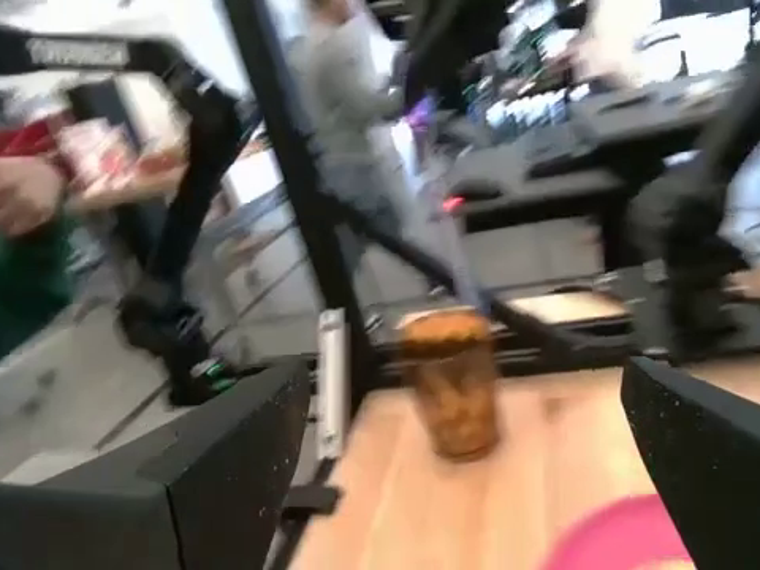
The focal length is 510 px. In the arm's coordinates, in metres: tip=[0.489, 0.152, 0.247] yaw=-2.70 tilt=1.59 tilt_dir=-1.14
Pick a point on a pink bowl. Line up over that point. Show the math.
Pink bowl: pixel (626, 539)
Spot straight below the gripper: below the image
Error right in the image ≈ 0.070 m
Error up in the image ≈ 0.154 m
Image right, in the arm's axes = (cos(yaw), sin(yaw)) = (cos(-2.70), sin(-2.70)) = (-0.904, -0.427)
Image up, in the arm's axes = (-sin(yaw), cos(yaw)) = (0.427, -0.904)
Move = error right × image right + error up × image up = 0.070 × (-0.904, -0.427) + 0.154 × (0.427, -0.904) = (0.002, -0.169) m
Goal = tip + move = (0.489, 0.152) + (0.002, -0.169) = (0.491, -0.017) m
Distance to move = √(0.002² + (-0.169)²) = 0.169 m
Lined up to begin with (within 0.02 m)? 0.169 ≥ 0.02, so no
